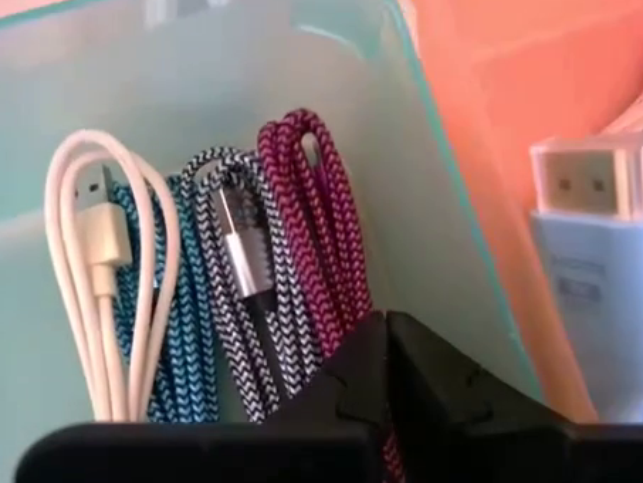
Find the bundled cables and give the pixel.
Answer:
(222,274)

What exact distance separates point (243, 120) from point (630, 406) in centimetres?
13.4

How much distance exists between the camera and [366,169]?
0.472 ft

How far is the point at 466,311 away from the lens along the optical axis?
0.135 metres

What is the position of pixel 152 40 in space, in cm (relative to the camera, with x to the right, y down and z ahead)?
(-5.6, -6.7, 15.7)

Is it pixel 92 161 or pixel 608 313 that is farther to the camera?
pixel 92 161

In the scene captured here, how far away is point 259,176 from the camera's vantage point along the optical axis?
0.405 ft

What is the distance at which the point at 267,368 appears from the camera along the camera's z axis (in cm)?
11.9

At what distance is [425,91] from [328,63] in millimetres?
32

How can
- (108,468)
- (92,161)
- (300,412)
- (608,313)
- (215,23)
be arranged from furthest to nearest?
(215,23) > (92,161) > (608,313) > (300,412) > (108,468)

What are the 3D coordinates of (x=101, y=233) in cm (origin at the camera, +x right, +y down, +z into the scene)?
(-5.7, -0.2, 12.2)

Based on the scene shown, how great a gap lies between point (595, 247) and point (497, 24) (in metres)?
0.083

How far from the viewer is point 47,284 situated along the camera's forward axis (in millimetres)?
147

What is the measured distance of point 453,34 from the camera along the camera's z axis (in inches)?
5.69

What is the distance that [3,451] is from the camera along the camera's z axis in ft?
0.463

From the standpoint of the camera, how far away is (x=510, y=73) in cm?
14.1

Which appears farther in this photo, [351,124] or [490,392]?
[351,124]

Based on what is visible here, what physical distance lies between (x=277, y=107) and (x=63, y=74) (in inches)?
2.96
